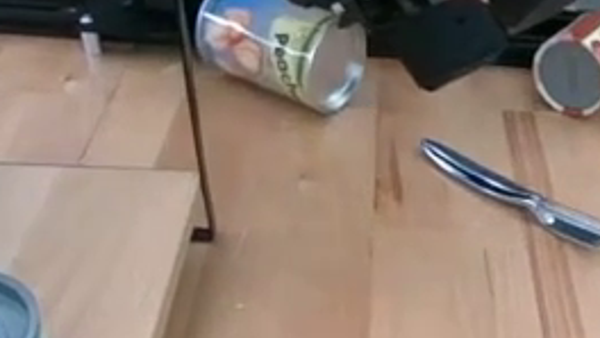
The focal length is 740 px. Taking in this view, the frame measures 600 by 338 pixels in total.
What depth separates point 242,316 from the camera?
15.80 inches

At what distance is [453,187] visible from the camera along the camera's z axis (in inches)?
19.05

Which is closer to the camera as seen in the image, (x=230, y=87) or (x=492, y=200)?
(x=492, y=200)

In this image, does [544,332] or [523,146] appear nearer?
[544,332]

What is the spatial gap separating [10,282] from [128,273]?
0.274 feet

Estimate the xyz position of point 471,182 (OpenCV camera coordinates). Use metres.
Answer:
(0.114, 0.008, 0.482)

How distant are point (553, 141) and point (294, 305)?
0.24m

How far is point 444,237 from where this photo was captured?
44.6 cm

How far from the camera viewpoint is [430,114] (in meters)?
0.56

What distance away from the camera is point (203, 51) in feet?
1.90

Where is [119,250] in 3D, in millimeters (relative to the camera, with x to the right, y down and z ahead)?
(-84, 40, 377)

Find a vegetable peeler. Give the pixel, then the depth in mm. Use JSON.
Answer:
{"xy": [526, 191], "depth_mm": 465}

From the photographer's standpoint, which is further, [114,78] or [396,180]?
[114,78]

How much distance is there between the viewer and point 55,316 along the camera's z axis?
0.34m

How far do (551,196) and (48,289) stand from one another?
0.30m

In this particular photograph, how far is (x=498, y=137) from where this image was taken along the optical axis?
20.82 inches

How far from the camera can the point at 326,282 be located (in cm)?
41.8

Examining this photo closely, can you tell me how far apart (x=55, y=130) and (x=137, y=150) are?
0.06 meters
